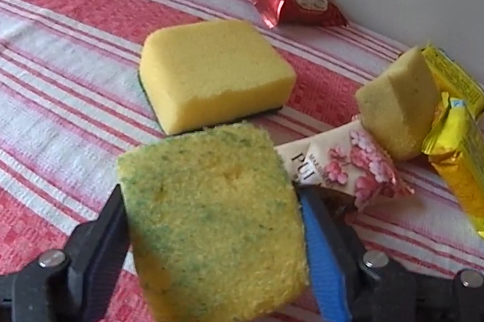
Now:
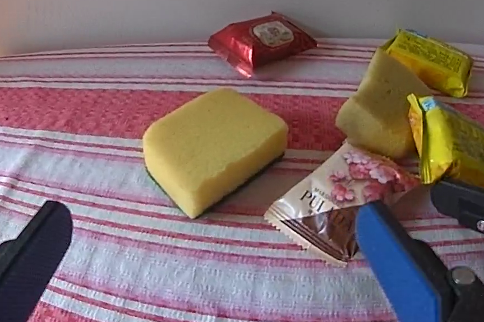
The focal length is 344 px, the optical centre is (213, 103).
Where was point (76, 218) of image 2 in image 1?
[49, 99]
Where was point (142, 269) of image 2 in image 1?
[96, 170]
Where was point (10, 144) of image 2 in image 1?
[11, 13]
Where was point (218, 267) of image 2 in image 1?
hidden
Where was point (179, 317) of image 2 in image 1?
hidden
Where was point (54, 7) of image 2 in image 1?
out of view
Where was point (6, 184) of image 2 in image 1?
out of view
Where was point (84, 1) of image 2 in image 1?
out of view
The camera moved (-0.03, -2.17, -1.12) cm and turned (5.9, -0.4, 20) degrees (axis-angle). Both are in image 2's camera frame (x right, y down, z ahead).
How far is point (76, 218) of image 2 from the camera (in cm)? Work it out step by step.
In image 1: (49, 99)
Lens distortion: too large to triangulate
Estimated depth ≈ 18.1 cm
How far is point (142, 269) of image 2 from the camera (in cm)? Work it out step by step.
In image 1: (96, 170)
Lens distortion: too large to triangulate
Estimated depth ≈ 15.5 cm
